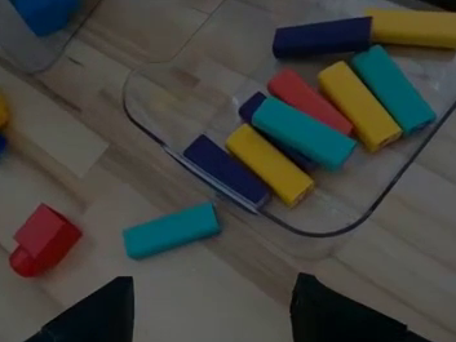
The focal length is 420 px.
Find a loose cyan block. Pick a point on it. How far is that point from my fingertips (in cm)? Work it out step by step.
Where the fingertips would meet: at (215, 292), depth ~ 10.9 cm
Loose cyan block: at (168, 230), depth ~ 32.9 cm
Forward = object depth - fingertip depth = 32.9 - 10.9 = 22.0 cm
Right of the fingertips ~ -1.6 cm
Down from the fingertips ~ -1.1 cm
Straight-line distance = sqrt(forward**2 + right**2 + down**2) = sqrt(22.0**2 + (-1.6)**2 + (-1.1)**2) = 22.1 cm
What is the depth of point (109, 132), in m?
0.390
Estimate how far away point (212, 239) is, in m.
0.332
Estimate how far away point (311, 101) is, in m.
0.324
